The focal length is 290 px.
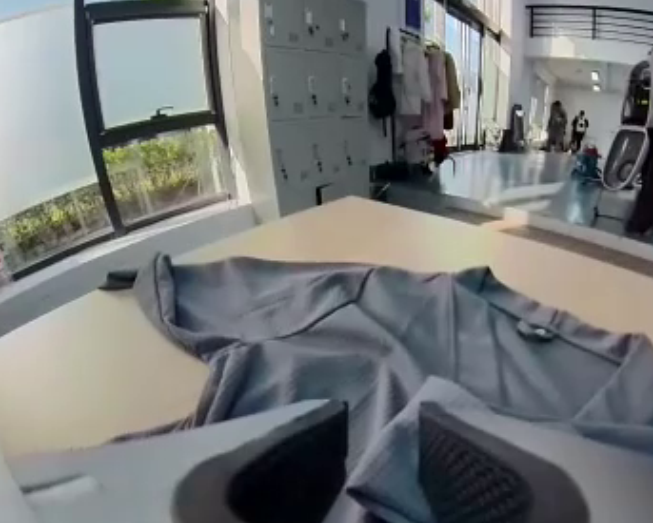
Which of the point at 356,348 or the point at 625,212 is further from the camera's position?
the point at 625,212

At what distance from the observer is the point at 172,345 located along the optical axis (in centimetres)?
29.3

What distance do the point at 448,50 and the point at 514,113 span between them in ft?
7.961

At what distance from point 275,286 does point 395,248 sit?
193 millimetres

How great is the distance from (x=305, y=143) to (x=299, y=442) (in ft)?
6.525

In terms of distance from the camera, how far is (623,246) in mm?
1337

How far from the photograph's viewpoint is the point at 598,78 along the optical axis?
3.618 metres

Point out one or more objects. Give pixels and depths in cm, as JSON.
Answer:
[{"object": "collar", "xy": [534, 329], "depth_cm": 23.3}]

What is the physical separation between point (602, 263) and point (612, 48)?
285.90 inches

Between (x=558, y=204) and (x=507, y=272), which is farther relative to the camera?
(x=558, y=204)

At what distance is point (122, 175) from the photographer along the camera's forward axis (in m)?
1.876

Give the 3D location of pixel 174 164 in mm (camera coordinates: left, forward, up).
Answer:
(1191, 2101, 737)

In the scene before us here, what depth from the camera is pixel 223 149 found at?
2.213m

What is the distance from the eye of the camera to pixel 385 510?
0.114 meters

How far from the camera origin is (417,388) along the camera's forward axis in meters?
0.198

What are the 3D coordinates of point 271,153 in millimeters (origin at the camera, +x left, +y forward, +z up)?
(354, 1745, 670)

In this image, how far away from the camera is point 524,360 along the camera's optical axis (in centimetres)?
20.8
